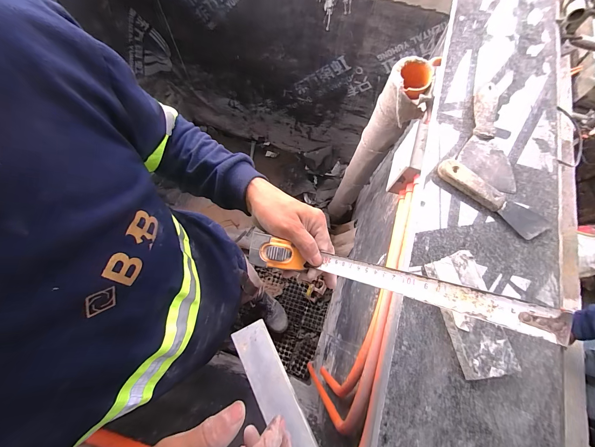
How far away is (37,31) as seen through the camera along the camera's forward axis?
17.7cm

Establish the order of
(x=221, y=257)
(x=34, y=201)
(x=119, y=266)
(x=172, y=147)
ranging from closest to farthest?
(x=34, y=201)
(x=119, y=266)
(x=172, y=147)
(x=221, y=257)

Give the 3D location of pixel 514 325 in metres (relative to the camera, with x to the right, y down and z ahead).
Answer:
(0.150, 0.071, 0.182)

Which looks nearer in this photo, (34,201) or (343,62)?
(34,201)

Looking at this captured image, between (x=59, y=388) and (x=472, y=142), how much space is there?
584 mm

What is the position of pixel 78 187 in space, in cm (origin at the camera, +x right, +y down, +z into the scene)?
(-16.1, -2.7, 19.3)

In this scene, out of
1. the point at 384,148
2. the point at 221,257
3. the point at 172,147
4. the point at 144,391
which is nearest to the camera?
the point at 144,391

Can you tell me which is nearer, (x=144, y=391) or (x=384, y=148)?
(x=144, y=391)

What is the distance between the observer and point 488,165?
0.423 meters

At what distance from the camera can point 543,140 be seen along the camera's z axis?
445mm

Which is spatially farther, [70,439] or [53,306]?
[70,439]

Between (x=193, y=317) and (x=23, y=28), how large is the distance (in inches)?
11.70

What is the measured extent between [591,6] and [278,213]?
1500mm

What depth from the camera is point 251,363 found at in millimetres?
296

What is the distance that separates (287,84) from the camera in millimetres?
1210

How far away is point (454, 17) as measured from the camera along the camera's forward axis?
1.837 ft

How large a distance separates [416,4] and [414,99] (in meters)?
0.461

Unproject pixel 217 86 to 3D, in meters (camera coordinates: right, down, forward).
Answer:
(-0.420, -0.723, 1.385)

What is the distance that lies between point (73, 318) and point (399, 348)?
33.9cm

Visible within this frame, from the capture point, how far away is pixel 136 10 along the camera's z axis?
3.669ft

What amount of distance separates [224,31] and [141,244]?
3.899 feet

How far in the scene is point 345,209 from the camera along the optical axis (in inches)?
52.08

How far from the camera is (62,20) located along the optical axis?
0.195m
